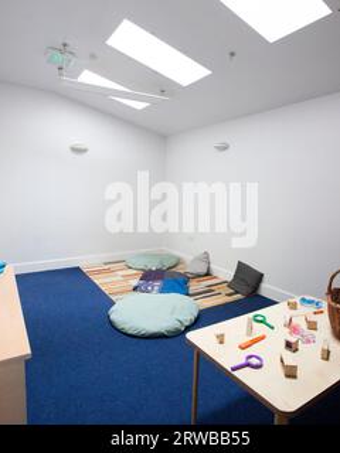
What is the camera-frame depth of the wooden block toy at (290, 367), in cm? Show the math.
Edge pixels: (286, 353), (292, 378)
True size across the view ≈ 11.1 cm
Size in the image = √((292 − 286)² + (378 − 353)²) = 26 px
Focal length ≈ 270 px
Distance from the camera = focal length × true size ÷ size in the image = 270 × 11.1 ÷ 26 = 115.3 cm
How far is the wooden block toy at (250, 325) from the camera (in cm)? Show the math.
Edge pixels: (250, 316), (249, 337)
True size across the view ≈ 11.2 cm
Size in the image = √((250 − 249)² + (337 − 316)²) = 21 px
Distance from the camera = focal length × true size ÷ size in the image = 270 × 11.2 ÷ 21 = 144.0 cm
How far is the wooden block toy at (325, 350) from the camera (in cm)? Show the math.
Edge pixels: (326, 340), (324, 360)
True size across the view ≈ 9.7 cm
Size in the image = √((326 − 324)² + (360 − 340)²) = 20 px
Distance from the camera = focal length × true size ÷ size in the image = 270 × 9.7 ÷ 20 = 130.9 cm
